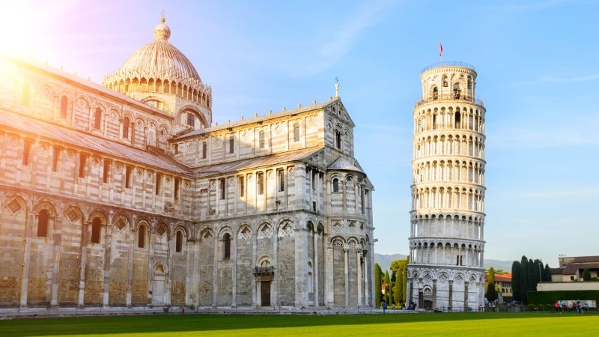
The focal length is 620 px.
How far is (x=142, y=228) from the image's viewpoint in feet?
150

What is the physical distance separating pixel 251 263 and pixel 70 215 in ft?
44.3

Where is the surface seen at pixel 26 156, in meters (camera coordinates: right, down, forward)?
(-16.88, -0.76, 38.31)

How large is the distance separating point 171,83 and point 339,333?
43288mm

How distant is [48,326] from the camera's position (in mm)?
24969

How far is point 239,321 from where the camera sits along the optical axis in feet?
95.1

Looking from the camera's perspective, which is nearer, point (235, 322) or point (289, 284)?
point (235, 322)

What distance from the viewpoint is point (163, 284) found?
46.8 metres

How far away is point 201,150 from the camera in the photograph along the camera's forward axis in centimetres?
5466

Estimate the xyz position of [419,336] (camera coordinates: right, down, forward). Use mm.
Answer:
(3832, 5360, 19750)

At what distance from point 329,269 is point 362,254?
3.01 meters

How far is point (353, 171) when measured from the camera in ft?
158

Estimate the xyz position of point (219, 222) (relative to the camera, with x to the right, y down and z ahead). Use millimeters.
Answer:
(-6335, 4214, 48750)

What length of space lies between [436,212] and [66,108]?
4906cm

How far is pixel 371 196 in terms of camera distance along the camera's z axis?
52.3 meters

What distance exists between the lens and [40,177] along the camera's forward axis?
127 ft

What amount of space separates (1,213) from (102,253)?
7.88 metres

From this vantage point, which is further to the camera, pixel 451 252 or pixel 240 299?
pixel 451 252

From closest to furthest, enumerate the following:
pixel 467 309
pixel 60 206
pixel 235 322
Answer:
pixel 235 322, pixel 60 206, pixel 467 309

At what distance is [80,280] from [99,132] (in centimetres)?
1444

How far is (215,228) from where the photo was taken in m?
48.9

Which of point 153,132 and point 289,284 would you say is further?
point 153,132

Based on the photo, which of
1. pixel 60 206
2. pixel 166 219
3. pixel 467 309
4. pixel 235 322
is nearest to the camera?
pixel 235 322
